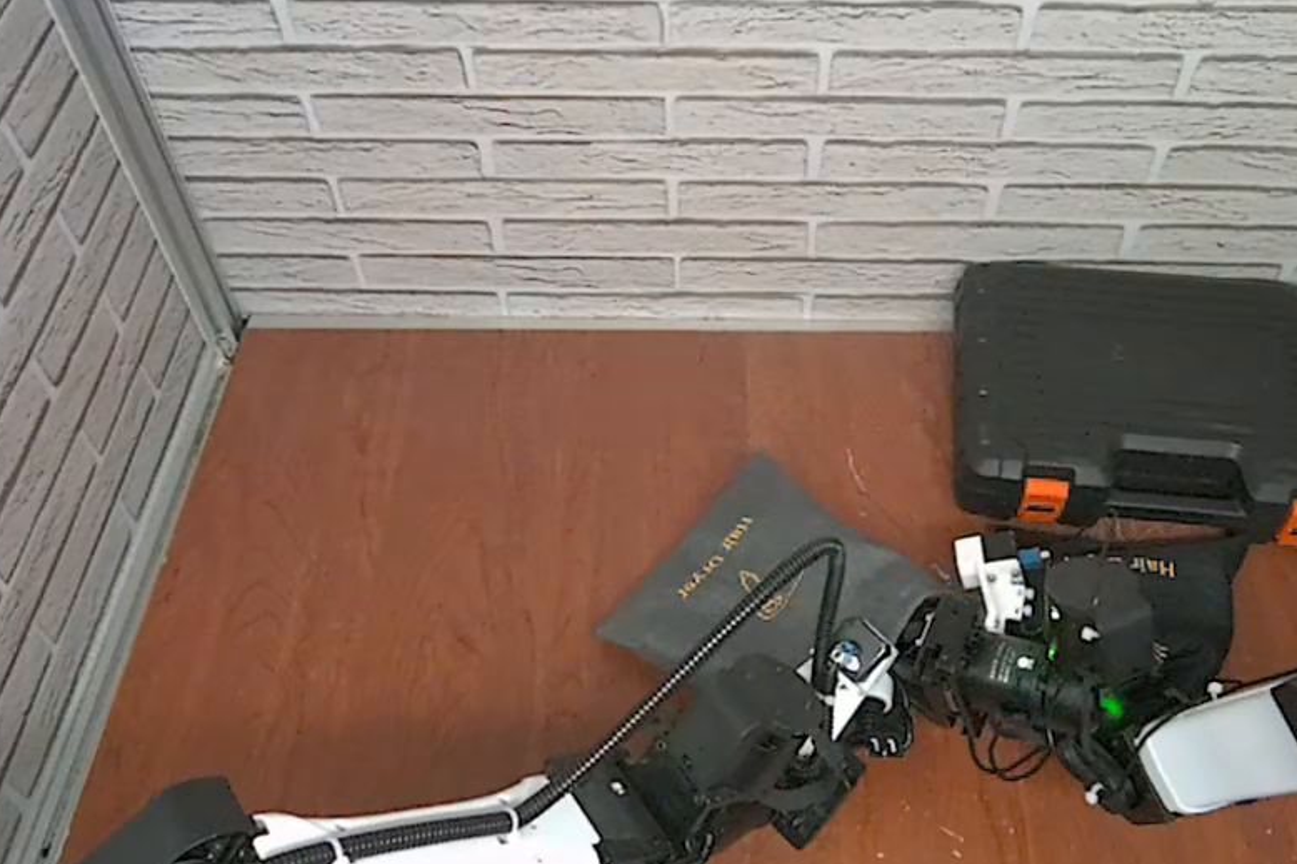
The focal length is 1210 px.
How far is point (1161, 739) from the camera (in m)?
0.70
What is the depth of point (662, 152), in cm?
111.0
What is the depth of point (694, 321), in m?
1.26
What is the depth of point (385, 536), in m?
1.07
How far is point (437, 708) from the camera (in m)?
0.97
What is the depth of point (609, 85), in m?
1.06
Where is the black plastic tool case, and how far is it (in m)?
(1267, 396), 1.071 m
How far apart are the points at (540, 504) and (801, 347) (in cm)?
31.5
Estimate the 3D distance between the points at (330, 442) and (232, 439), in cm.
10.2
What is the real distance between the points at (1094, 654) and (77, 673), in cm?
82.3
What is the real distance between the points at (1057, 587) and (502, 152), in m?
0.65
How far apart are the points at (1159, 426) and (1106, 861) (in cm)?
37.7
